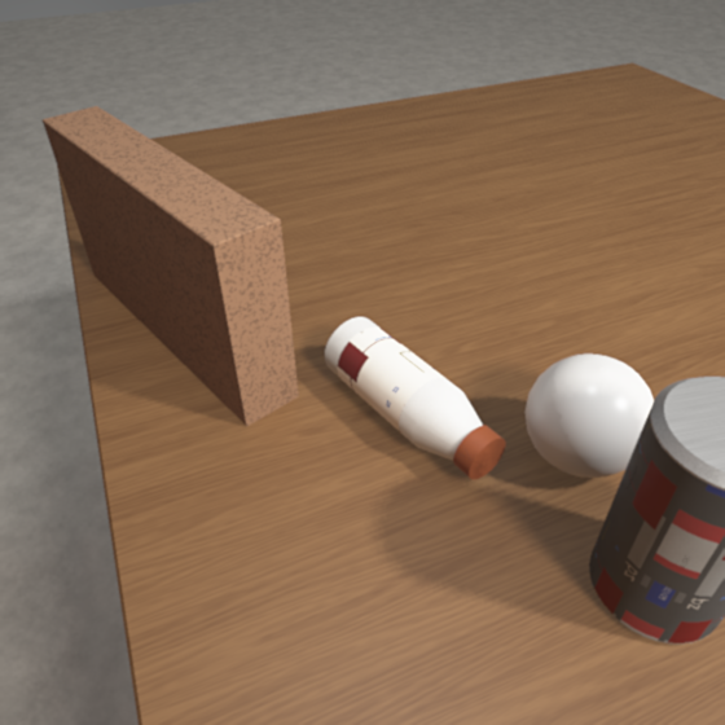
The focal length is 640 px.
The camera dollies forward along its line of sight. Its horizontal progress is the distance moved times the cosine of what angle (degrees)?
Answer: 41
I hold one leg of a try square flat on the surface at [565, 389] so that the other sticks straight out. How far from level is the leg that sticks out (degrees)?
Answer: 52
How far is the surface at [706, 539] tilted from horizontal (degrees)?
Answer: 90
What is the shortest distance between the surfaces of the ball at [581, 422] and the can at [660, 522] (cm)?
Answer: 2.1
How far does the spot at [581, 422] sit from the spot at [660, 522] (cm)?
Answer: 8.6
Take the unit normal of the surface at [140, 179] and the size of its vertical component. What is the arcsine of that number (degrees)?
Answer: 90
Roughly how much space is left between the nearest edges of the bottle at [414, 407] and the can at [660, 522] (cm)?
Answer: 6.9
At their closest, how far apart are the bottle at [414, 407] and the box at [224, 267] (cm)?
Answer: 2.5
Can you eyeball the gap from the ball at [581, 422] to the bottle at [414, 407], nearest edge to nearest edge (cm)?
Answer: 1.6
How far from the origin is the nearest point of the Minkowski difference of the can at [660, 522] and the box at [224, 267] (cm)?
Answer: 21.0
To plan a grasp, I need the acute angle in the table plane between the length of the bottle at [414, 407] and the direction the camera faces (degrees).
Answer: 37
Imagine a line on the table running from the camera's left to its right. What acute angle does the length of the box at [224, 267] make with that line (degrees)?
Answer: 49
